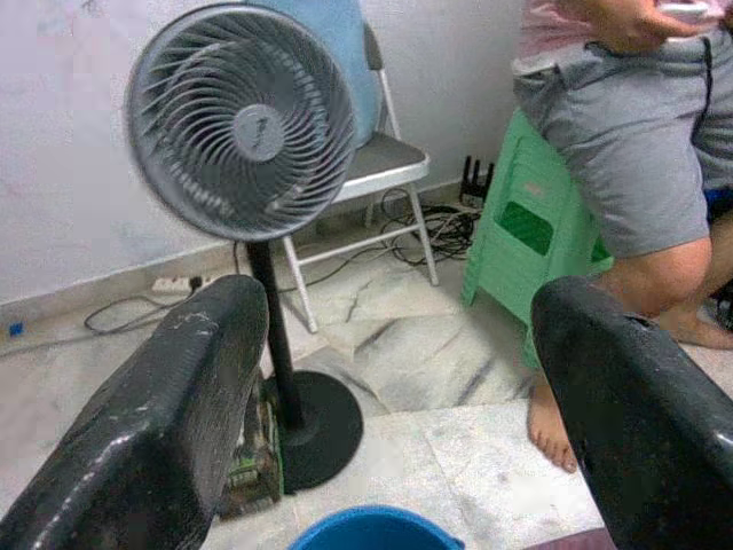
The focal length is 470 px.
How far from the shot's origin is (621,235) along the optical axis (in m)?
0.738

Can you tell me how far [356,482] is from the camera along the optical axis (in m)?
0.886

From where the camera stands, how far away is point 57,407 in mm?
1011

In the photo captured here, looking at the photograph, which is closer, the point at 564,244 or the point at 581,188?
the point at 581,188

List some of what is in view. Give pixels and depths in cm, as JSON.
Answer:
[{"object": "fan", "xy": [242, 127], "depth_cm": 51.6}]

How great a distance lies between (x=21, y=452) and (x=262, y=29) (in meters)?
0.944

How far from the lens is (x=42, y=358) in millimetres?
1122

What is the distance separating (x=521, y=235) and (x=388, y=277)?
40.5cm

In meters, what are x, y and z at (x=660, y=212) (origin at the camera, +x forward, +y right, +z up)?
(0.697, 0.436, 0.093)

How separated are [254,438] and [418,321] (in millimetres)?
555

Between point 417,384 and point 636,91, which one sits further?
point 417,384

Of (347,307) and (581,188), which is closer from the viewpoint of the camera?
(581,188)

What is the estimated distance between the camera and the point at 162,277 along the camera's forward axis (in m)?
1.331

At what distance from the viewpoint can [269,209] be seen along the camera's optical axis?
570mm

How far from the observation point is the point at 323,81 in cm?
55.9

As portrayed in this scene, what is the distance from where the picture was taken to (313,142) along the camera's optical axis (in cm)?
56.9

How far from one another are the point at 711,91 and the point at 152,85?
0.872m

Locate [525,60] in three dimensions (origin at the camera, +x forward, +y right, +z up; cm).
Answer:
(87.5, 29.3, 40.4)
